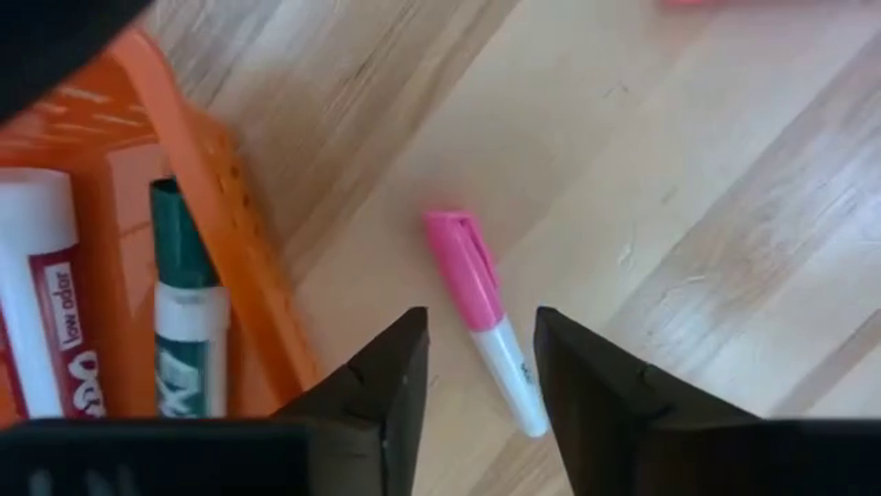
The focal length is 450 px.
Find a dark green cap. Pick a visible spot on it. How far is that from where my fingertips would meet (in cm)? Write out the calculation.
Where the fingertips would meet: pixel (484, 330), depth ≈ 11.0 cm
Dark green cap: pixel (185, 266), depth ≈ 10.4 cm
Forward = object depth − fingertip depth = 10.4 − 11.0 = -0.6 cm
Right of the fingertips ≈ -7.1 cm
Down from the fingertips ≈ -1.6 cm
Total distance = √(forward² + right² + down²) = √((-0.6)² + (-7.1)² + (-1.6)²) = 7.3 cm
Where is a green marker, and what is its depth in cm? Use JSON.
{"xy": [190, 294], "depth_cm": 10.6}
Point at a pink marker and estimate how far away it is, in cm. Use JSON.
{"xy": [460, 250], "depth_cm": 12.4}
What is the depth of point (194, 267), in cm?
10.5
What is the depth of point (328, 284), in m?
0.131
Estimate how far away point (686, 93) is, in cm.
12.8
